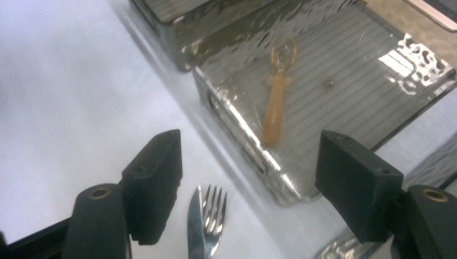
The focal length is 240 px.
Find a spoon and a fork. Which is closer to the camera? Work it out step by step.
Spoon: pixel (285, 46), depth ≈ 28.0 cm
Fork: pixel (213, 207), depth ≈ 22.1 cm
Comparison: 22.1 < 28.0
Answer: fork
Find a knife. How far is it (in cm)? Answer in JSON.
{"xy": [194, 214], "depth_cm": 21.3}
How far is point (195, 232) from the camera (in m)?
0.206
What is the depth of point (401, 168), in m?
0.229
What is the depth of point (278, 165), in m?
0.232
